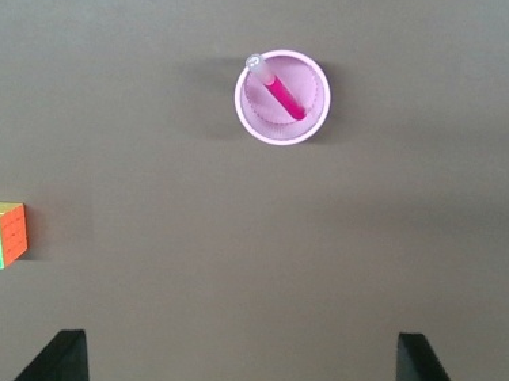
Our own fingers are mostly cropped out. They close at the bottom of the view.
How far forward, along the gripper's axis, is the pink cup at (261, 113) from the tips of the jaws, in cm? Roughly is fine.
43 cm

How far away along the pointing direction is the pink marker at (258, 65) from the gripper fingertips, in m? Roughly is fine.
0.33 m

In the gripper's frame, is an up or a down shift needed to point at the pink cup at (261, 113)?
up

